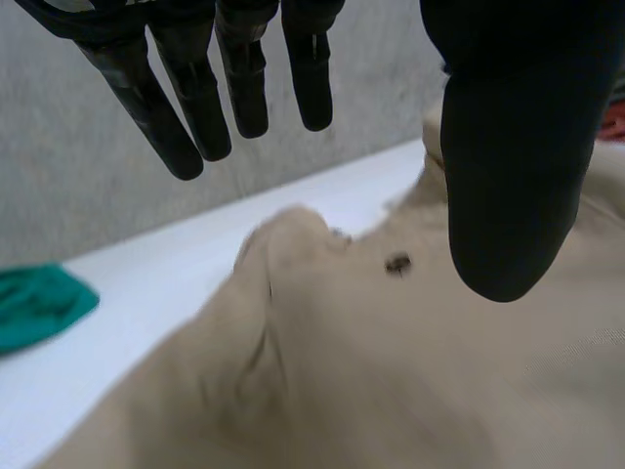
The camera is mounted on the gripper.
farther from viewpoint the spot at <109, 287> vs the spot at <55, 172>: the spot at <55, 172>
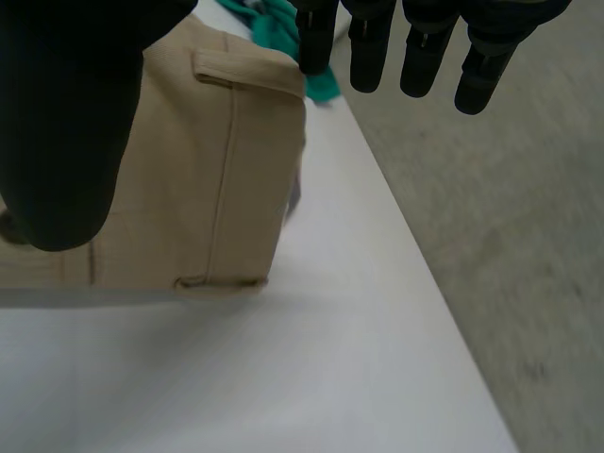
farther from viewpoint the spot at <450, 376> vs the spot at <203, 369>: the spot at <450, 376>
